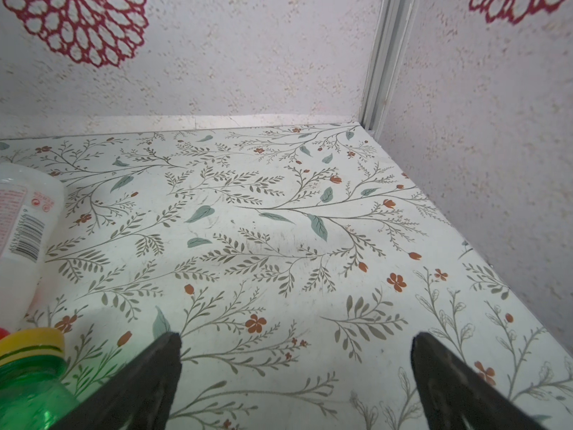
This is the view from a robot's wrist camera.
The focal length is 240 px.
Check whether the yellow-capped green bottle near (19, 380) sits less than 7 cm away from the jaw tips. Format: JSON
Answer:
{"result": false}
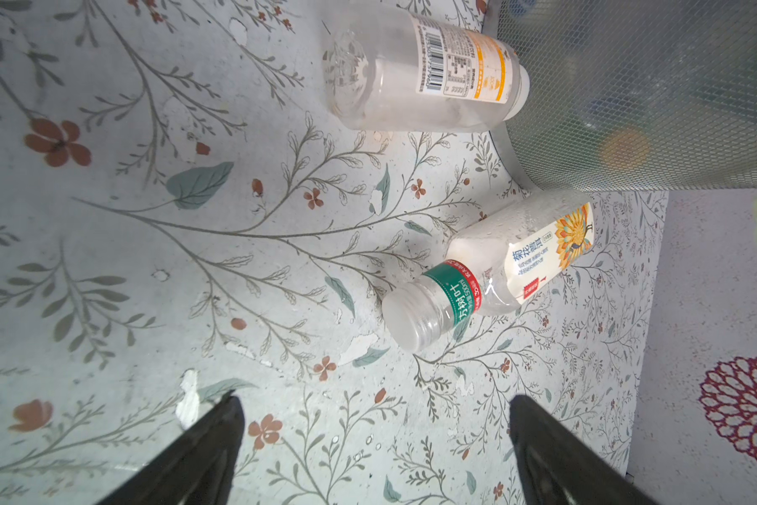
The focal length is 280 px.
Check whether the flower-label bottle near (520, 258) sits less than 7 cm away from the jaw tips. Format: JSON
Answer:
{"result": false}
